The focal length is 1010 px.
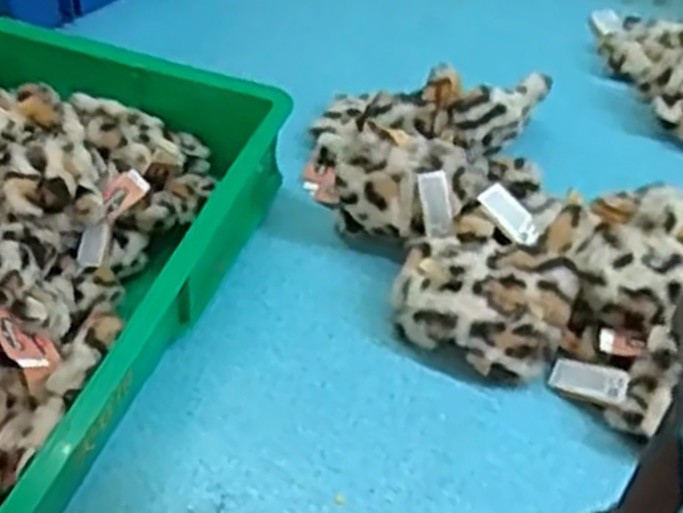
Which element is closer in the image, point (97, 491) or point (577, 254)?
point (97, 491)

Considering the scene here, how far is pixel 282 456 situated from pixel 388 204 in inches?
7.61

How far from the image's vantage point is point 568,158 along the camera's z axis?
79.9 centimetres

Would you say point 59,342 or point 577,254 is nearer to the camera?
point 59,342

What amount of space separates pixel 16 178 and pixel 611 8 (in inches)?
23.34

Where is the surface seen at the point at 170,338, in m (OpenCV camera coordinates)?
(-0.111, 0.053, 0.650)

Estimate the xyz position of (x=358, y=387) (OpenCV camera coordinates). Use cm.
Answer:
(0.9, 8.3, 64.9)

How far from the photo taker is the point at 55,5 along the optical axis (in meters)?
0.87

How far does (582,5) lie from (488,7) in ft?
0.28

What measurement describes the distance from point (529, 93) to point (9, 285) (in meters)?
0.43

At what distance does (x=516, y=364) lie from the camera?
0.66 m

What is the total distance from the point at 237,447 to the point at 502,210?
0.814ft

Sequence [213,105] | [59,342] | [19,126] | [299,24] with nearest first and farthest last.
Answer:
[59,342] → [19,126] → [213,105] → [299,24]

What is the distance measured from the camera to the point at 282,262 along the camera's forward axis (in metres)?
0.72

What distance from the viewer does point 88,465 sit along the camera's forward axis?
58.6 centimetres

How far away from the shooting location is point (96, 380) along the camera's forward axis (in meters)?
0.53

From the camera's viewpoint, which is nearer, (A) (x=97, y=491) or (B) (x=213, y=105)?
(A) (x=97, y=491)

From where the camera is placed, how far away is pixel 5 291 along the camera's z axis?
21.19 inches

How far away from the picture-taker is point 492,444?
2.070 ft

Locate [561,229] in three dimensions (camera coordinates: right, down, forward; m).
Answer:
(0.142, -0.018, 0.699)

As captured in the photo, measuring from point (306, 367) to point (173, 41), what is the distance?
0.37 meters

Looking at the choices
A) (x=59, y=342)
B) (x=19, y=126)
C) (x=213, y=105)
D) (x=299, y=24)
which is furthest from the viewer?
(x=299, y=24)

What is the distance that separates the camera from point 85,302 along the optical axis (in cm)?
60.8
